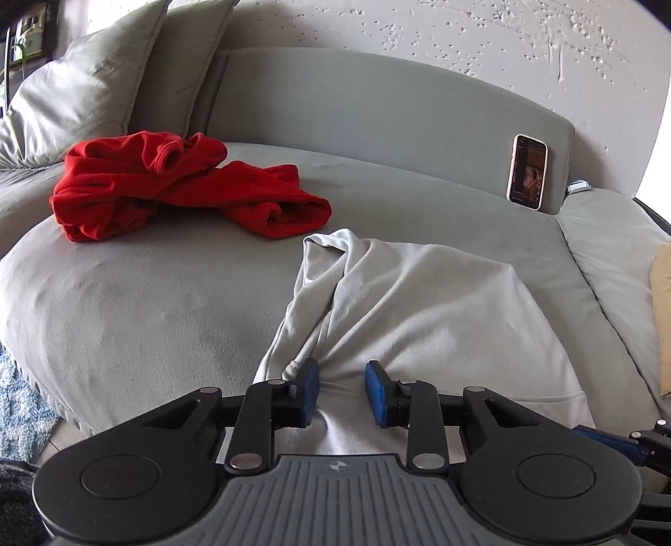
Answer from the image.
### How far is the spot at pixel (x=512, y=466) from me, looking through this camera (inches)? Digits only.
2.0

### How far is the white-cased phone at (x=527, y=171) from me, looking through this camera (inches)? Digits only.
20.3

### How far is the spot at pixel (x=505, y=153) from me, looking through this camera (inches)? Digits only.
20.6

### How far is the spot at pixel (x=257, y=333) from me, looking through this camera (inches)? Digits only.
7.2

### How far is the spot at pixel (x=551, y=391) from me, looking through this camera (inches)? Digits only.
5.4

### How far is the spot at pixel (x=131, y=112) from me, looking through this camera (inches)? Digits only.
19.3

